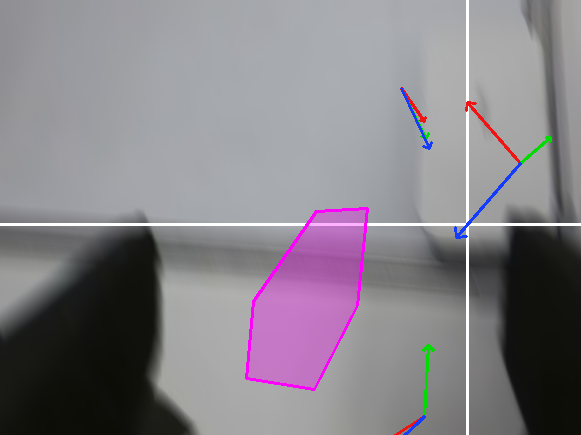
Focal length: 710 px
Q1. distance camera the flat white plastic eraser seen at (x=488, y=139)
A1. I'd estimate 34.7 cm.

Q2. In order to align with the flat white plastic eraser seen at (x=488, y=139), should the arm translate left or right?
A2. Going by the photo, right.

